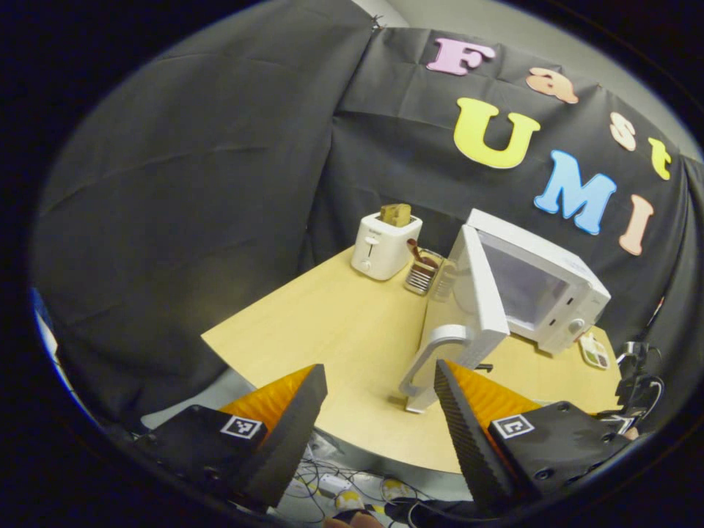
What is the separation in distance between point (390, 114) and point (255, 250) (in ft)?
2.74

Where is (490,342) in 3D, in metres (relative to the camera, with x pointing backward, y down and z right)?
(-0.194, 0.090, 0.137)

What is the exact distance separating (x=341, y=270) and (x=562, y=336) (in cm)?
68.9

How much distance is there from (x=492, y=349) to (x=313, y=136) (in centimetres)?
95.7

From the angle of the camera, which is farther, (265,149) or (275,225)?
(275,225)

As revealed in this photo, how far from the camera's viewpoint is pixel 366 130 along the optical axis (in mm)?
844

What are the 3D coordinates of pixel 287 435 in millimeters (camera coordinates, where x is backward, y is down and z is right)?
(-67, 77, -29)

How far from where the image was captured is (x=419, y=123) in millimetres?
759

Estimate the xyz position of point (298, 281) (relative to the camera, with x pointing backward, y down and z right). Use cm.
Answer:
(-60.3, 5.3, -14.3)

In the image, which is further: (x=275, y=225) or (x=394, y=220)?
(x=275, y=225)

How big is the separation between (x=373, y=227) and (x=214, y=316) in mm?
726

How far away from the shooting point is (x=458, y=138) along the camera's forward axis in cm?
73.4

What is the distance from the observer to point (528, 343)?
49.3 centimetres

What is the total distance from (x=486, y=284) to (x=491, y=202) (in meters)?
0.72

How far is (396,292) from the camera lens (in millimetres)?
645

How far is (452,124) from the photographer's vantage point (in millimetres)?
714

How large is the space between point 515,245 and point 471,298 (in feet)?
0.94

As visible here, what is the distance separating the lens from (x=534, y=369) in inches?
16.09

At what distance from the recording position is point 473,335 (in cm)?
20.6

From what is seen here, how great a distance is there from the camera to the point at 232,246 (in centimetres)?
76.3

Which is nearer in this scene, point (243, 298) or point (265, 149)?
point (265, 149)
